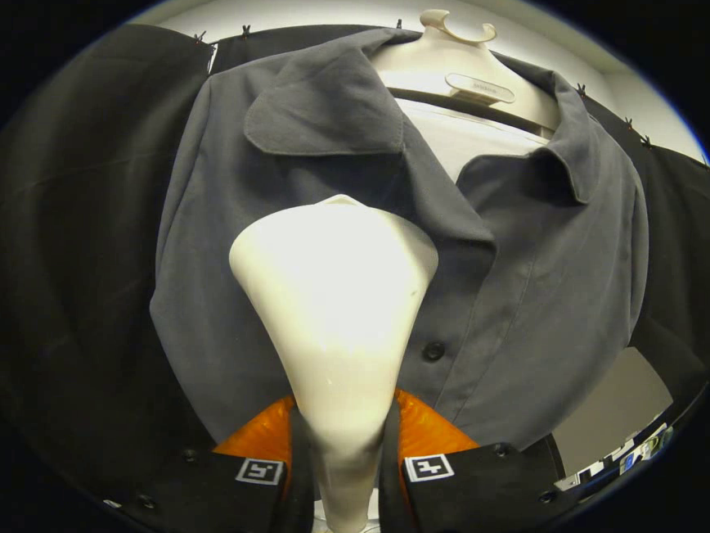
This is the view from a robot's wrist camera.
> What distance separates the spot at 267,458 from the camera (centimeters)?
~6.6cm
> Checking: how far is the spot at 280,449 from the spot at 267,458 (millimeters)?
~8mm
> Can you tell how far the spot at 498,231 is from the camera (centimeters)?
~18.1cm
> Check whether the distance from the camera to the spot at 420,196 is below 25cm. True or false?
true
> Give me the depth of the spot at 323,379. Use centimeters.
~10.2cm
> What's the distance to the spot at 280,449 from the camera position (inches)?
~2.9in
